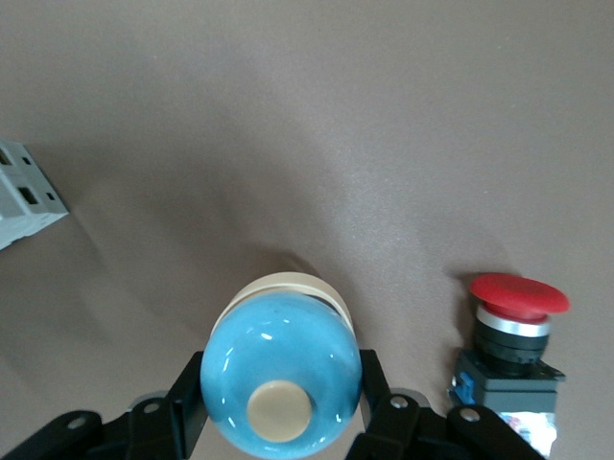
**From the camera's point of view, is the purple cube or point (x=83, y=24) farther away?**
Purple cube not found

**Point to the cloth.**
No cloth visible

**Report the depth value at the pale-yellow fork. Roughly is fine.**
Not visible

